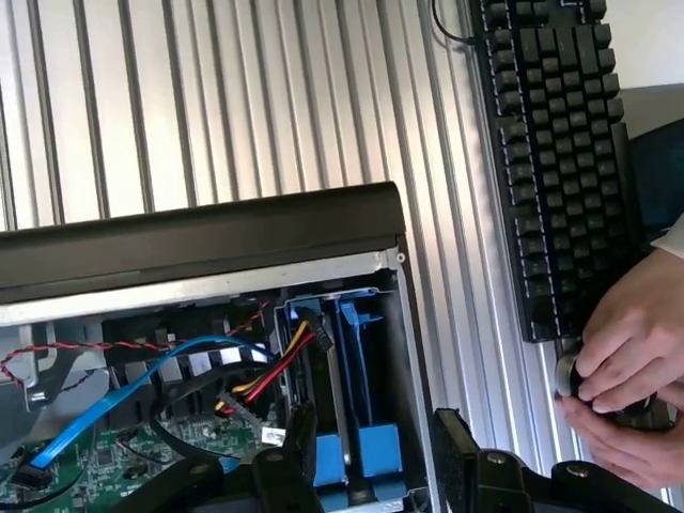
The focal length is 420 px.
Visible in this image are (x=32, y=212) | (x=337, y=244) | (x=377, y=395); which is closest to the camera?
(x=337, y=244)

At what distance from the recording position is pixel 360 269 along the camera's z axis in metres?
0.22

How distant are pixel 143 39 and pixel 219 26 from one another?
0.233ft

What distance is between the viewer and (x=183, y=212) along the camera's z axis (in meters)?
0.22

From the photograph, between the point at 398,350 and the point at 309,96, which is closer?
the point at 398,350

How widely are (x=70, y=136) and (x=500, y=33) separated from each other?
40.3 cm

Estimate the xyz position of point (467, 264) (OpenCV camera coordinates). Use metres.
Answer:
(0.121, 0.003, 0.402)

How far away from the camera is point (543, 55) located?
0.38 meters

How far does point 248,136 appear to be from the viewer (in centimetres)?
39.1

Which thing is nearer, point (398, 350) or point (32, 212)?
point (398, 350)

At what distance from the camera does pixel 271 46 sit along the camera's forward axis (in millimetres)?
397

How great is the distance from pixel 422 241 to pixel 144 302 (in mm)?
261

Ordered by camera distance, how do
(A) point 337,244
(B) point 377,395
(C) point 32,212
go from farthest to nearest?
(C) point 32,212, (B) point 377,395, (A) point 337,244

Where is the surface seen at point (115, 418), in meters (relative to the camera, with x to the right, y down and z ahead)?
(-0.150, 0.104, 0.276)

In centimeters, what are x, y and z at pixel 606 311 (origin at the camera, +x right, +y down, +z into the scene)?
(20.9, 3.9, 32.8)

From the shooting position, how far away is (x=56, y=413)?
35.3cm

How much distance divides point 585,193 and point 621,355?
0.483 ft

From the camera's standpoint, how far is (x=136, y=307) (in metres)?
0.21

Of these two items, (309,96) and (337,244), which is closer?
(337,244)

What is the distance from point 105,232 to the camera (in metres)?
0.21

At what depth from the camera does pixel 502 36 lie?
14.89 inches

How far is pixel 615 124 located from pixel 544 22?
11.5cm

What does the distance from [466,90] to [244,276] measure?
0.32 metres
